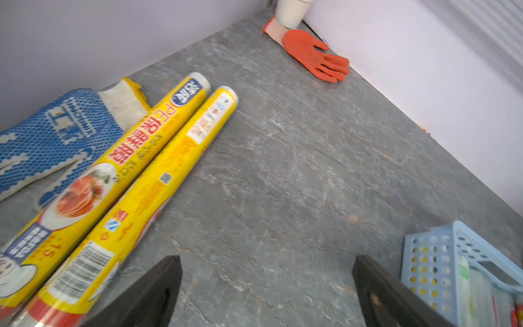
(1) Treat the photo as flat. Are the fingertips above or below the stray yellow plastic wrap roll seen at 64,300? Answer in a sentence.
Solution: In the photo, the fingertips are above the stray yellow plastic wrap roll seen at 64,300.
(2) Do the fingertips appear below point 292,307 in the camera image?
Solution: No.
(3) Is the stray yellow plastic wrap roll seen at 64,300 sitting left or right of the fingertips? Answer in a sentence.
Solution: That's left.
